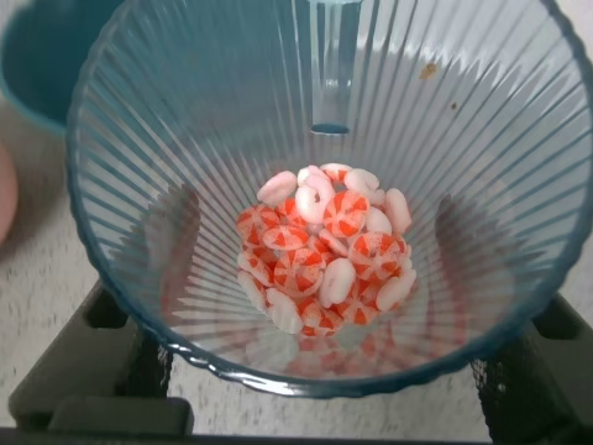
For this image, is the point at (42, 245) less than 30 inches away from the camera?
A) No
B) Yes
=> B
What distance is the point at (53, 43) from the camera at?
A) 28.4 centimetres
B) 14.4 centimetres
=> A
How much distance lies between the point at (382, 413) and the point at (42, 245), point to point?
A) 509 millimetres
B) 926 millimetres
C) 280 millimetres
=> C
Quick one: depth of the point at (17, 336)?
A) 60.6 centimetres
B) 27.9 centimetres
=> B
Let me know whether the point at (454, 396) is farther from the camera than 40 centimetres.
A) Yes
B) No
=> B
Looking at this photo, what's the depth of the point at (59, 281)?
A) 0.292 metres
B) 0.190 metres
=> A
